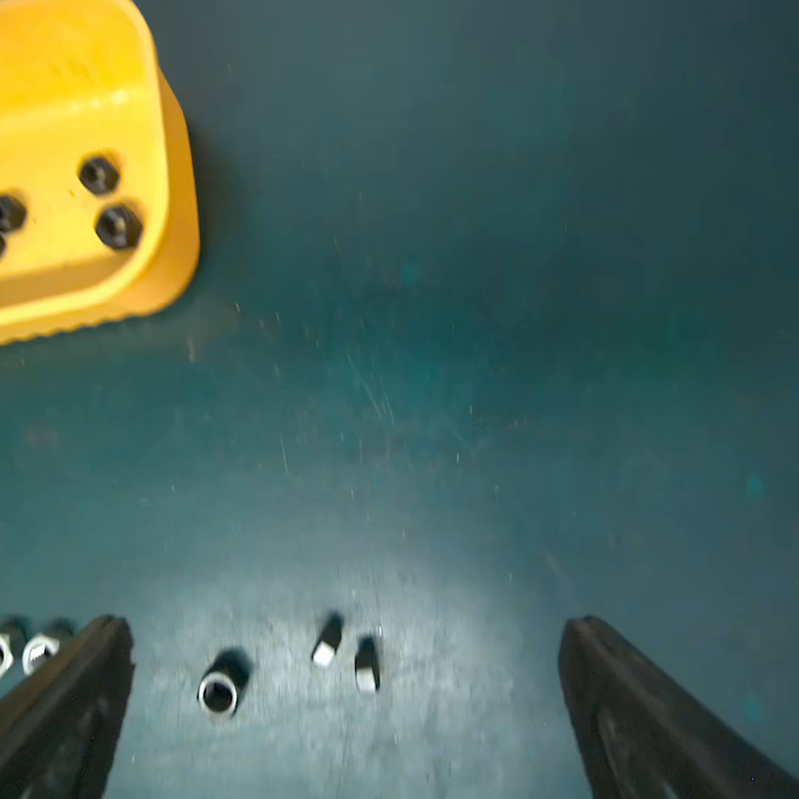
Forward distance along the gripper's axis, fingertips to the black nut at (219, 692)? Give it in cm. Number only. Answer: 9.2
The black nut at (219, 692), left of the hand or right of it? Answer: left
